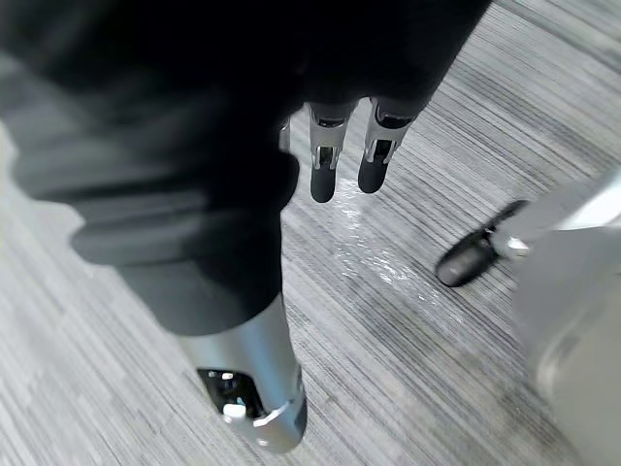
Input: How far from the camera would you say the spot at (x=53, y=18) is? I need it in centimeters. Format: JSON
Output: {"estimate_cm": 6.3}
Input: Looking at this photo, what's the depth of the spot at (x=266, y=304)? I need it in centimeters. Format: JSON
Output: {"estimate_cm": 7.5}
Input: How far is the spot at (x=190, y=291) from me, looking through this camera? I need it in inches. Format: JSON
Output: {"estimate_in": 2.7}
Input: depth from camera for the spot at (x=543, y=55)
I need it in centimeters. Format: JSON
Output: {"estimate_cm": 58.2}
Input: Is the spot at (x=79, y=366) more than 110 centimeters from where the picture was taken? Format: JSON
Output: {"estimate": false}
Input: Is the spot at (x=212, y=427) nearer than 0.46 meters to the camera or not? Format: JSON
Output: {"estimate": false}
